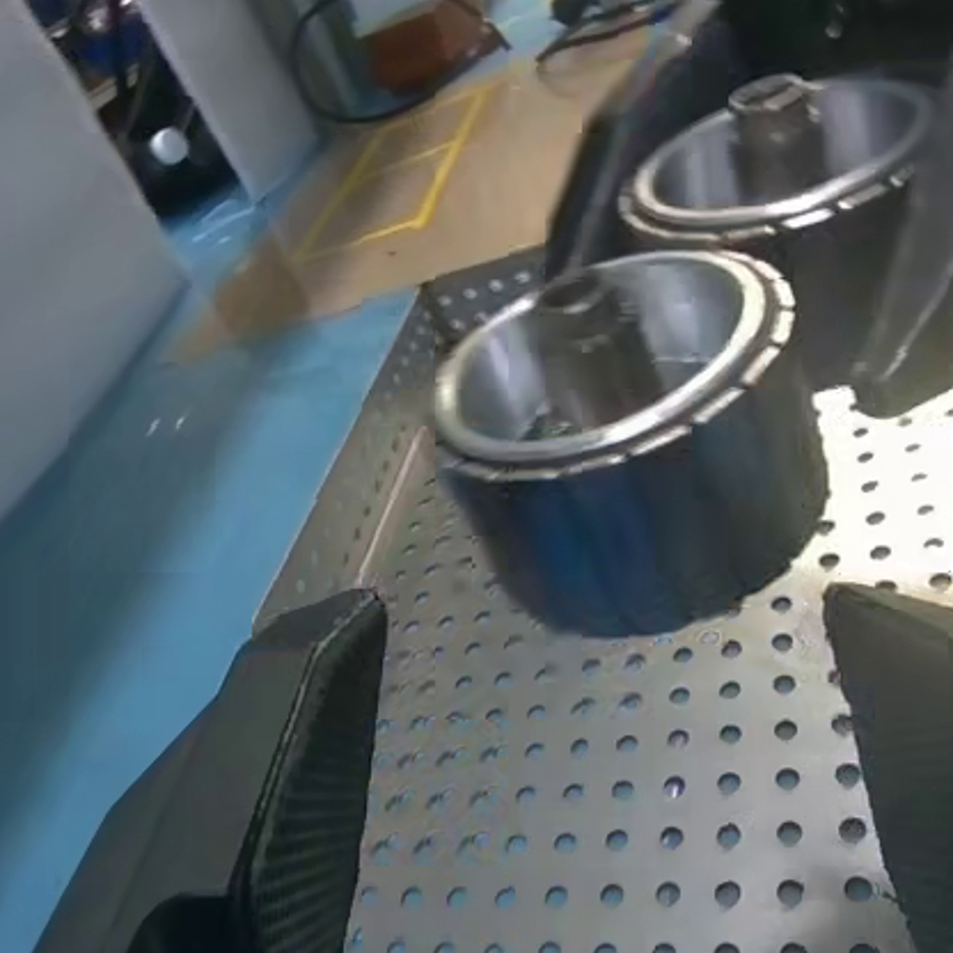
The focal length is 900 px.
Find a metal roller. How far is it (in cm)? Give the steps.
Location: (633, 454)
Edges: (447, 482), (811, 412)
Size in the image = sqrt((811 - 447)^2 + (482 - 412)^2) = 371 px
Actual size ≈ 3.7 cm
Depth = focal length * actual size / size in the image = 900 * 3.7 / 371 = 9.0 cm
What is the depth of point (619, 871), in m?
0.224
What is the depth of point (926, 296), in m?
0.088
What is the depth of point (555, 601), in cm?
9.6
